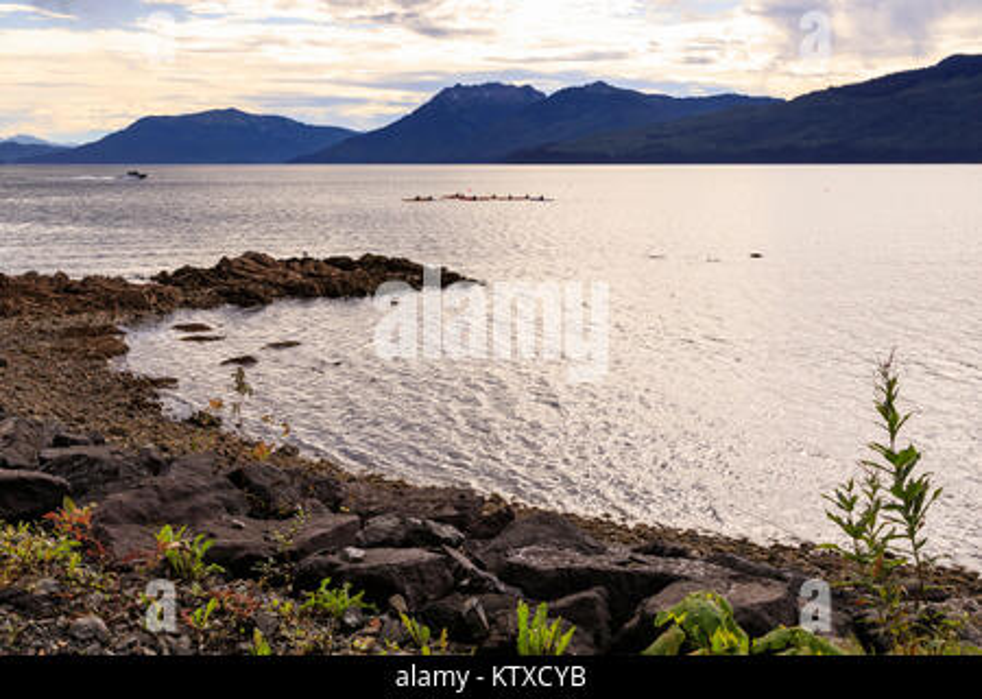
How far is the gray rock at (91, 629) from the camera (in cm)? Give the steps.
Opposite edges: (68, 629), (109, 632)
Actual span ≈ 37.7 cm
Span in the image = sqrt((109 - 68)^2 + (632 - 629)^2) = 41 px
Focal length ≈ 840 px
Distance from the camera = focal length * actual span / span in the image = 840 * 37.7 / 41 = 772.4 cm
